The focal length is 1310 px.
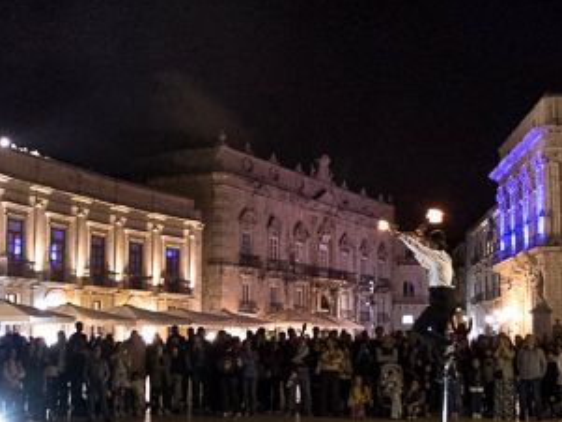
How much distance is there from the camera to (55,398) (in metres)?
22.8

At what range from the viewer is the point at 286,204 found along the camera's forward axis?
73062mm

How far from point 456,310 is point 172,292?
47.6 m

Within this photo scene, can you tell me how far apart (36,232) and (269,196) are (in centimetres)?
2403

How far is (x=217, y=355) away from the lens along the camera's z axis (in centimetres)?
2467

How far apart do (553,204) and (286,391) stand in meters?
33.4

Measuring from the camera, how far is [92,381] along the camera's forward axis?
22.7m

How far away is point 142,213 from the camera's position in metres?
56.7

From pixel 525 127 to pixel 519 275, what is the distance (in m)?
7.09

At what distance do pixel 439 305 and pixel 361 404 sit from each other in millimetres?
11936

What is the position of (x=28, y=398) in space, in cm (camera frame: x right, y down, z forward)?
(-419, 310, 2210)

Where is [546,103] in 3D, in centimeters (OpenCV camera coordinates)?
(1159, -471, 5665)

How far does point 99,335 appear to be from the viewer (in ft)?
81.9

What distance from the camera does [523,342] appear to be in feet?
75.4

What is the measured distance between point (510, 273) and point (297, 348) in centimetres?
4172

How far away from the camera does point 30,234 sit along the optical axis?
4761 centimetres

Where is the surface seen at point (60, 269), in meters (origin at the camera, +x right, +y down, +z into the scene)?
(-8.25, 2.16, 49.46)

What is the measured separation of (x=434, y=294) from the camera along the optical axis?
1207cm
